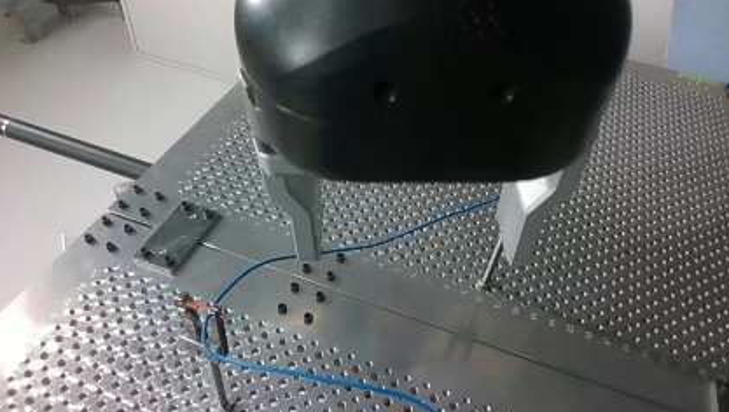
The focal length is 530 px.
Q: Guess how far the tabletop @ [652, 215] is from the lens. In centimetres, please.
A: 71.2 centimetres
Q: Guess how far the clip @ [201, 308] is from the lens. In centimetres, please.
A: 37.0 centimetres
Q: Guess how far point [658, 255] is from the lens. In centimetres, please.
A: 66.1 centimetres
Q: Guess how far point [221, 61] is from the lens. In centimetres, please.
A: 199.2 centimetres
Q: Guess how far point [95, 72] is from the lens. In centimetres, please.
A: 203.2 centimetres
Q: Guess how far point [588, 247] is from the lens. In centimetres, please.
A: 66.4 centimetres
